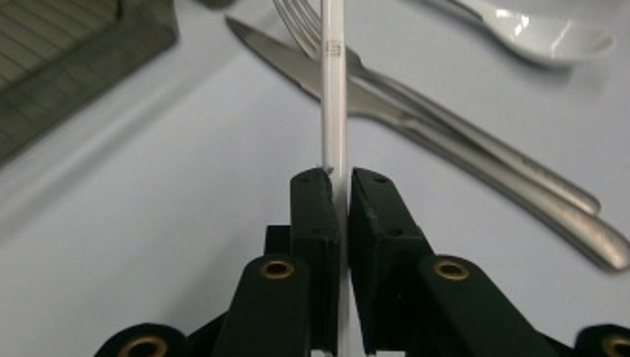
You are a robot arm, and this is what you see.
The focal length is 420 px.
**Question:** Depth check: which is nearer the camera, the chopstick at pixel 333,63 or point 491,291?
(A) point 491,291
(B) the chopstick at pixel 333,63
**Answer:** A

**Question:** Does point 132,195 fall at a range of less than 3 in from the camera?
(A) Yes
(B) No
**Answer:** B

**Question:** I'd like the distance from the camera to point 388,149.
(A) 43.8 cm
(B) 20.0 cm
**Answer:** B

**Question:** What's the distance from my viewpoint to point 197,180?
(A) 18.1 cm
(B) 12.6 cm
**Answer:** A

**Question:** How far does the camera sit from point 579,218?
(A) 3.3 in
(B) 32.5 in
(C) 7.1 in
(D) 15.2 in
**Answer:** C

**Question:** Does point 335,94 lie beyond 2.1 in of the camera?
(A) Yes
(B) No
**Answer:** A

